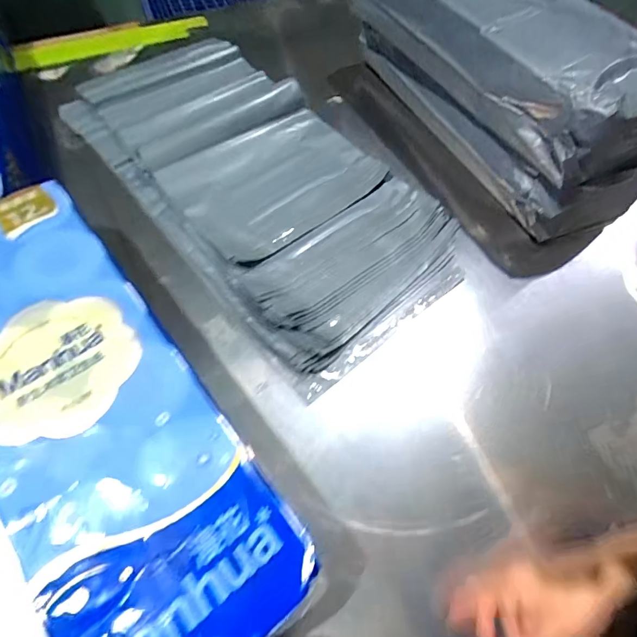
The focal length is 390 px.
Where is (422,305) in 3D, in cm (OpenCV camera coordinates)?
(15.9, -2.0, 60.2)

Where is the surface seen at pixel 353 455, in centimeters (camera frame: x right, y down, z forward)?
(4.4, 17.4, 49.9)

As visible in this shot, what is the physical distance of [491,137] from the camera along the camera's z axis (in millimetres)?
646

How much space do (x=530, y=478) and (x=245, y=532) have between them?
0.354 m

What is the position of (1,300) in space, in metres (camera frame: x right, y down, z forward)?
(-0.367, -0.020, 0.455)

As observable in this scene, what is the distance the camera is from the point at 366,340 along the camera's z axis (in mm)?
558

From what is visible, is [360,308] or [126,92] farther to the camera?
[126,92]

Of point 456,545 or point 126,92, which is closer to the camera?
point 456,545

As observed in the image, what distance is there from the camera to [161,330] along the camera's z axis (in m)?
0.444

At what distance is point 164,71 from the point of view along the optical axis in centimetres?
77.7

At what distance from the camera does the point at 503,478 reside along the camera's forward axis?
490mm

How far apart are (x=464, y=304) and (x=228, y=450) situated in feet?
1.400

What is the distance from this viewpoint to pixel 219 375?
537 mm

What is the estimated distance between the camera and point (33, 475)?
0.365m

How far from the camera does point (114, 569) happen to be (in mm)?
332

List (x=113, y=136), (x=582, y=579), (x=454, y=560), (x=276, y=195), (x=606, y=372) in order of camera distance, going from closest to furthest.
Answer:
(x=582, y=579) < (x=454, y=560) < (x=606, y=372) < (x=276, y=195) < (x=113, y=136)

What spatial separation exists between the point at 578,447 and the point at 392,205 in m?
0.445

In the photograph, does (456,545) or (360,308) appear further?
(360,308)

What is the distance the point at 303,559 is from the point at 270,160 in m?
0.627

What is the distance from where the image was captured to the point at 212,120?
28.77 inches

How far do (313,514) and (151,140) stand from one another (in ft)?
2.168

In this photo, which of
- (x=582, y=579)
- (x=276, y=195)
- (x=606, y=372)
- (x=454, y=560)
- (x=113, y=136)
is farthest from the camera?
(x=113, y=136)

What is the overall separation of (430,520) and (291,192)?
53.3cm
